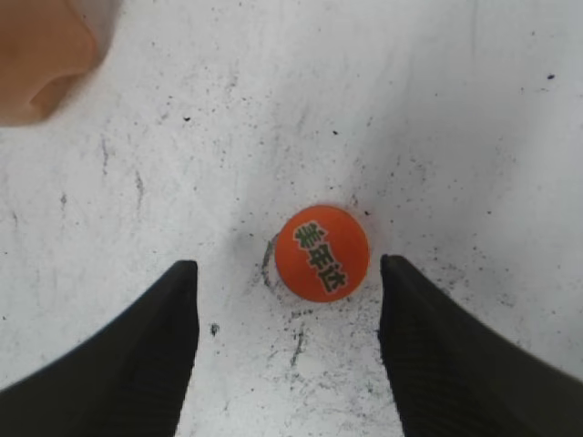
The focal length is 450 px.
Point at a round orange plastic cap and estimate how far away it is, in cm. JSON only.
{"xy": [322, 255], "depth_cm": 13.3}
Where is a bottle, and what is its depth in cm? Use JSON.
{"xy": [47, 45], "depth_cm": 12.4}
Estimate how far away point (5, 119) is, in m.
0.140
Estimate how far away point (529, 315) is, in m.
0.136
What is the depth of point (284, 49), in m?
0.145
